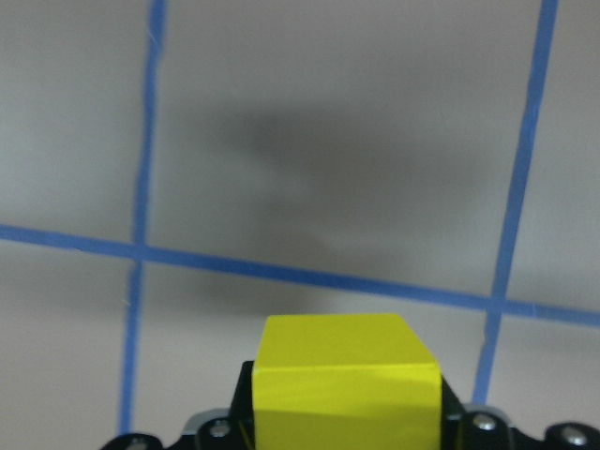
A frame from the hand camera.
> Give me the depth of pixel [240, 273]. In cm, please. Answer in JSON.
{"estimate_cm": 26.7}
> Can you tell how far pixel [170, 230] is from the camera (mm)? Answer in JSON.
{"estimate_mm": 267}
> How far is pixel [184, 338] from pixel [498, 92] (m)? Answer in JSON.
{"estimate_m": 0.241}
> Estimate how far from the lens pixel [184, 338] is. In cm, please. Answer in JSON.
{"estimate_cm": 27.3}
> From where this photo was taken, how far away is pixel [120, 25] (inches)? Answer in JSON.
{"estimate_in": 10.1}
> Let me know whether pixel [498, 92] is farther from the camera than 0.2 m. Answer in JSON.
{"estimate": true}
